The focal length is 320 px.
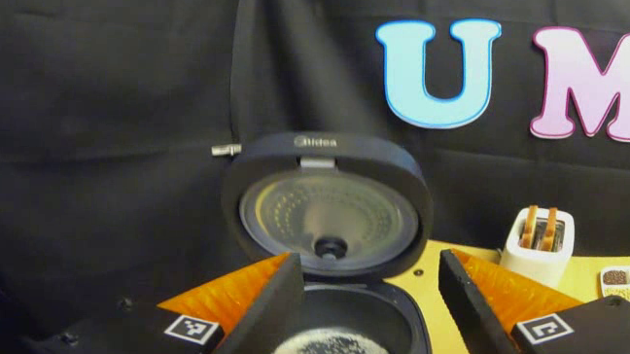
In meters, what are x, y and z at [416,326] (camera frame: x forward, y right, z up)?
(0.324, 0.108, -0.212)

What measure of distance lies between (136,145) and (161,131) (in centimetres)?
9.5

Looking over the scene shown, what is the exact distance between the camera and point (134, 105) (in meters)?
0.753

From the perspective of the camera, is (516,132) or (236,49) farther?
(236,49)

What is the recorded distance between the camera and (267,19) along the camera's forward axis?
911mm

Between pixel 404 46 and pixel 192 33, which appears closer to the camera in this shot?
pixel 404 46

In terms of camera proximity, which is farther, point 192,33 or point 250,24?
point 250,24

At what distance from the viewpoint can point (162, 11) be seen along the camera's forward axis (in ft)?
2.380

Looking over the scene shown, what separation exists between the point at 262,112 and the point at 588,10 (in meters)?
1.023

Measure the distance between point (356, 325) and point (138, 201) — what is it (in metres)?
0.711

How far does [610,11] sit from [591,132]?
35.0 centimetres

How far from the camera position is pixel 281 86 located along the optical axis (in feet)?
3.128

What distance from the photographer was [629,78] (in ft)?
1.311

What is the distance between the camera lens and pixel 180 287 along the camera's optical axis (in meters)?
0.943

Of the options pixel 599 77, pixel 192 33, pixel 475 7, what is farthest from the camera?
pixel 192 33

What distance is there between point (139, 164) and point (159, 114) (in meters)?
0.177

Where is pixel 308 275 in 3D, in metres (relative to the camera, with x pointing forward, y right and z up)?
(0.410, -0.013, -0.155)

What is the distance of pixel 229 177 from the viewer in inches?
12.07

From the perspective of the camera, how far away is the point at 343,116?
0.855 m

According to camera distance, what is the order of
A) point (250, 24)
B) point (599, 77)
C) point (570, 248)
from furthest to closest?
point (250, 24), point (599, 77), point (570, 248)

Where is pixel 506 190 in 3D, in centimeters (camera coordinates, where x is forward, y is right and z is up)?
(67.7, 47.1, -5.9)

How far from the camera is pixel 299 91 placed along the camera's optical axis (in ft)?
2.973

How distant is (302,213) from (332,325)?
0.714 feet
